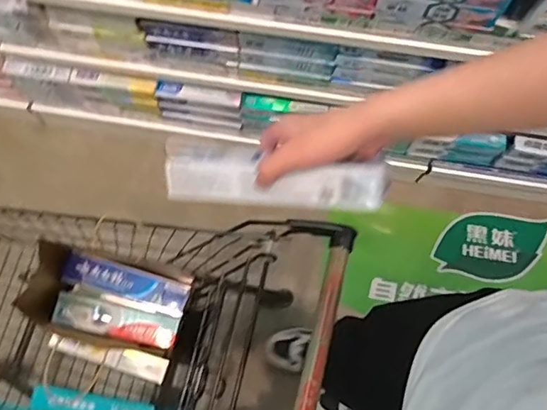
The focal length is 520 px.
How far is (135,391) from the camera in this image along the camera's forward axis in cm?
107.8

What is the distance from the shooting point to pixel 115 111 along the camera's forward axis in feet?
4.92

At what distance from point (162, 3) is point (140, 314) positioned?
0.65 meters

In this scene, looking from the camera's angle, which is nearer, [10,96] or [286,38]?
[286,38]

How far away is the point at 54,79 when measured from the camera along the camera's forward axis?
1.41 metres

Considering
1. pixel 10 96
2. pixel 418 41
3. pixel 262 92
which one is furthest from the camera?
pixel 10 96

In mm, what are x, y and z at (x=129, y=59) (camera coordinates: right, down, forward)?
(-364, -368, 1293)

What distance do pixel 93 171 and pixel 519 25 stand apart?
4.205 ft

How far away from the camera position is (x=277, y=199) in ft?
1.71

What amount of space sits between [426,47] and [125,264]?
0.75m

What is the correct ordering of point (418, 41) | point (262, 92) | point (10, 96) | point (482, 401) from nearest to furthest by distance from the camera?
point (482, 401)
point (418, 41)
point (262, 92)
point (10, 96)

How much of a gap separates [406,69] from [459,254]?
658mm

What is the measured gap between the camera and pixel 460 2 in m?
0.98

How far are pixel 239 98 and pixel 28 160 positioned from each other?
0.78 m

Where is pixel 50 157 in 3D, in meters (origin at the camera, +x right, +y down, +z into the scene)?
(-0.734, -0.157, 1.667)

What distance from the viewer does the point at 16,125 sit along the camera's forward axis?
1.68m

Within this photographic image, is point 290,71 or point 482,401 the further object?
point 290,71

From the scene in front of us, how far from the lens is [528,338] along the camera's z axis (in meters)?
0.54

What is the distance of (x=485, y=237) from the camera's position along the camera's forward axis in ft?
5.29

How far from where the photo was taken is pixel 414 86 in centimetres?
44.6

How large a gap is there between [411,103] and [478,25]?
0.69m

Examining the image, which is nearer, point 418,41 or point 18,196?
point 418,41

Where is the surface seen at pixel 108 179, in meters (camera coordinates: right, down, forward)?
(-0.551, -0.084, 1.704)
